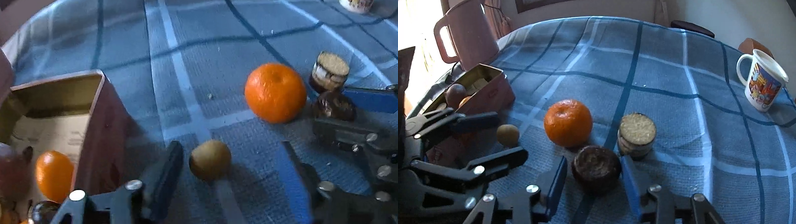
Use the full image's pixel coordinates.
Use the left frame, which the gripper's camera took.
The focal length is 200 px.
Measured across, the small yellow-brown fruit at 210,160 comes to 0.027 m.
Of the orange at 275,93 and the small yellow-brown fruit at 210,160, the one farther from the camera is the orange.
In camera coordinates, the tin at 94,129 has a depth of 0.099 m.
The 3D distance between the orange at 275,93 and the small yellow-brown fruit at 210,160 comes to 0.062 m.
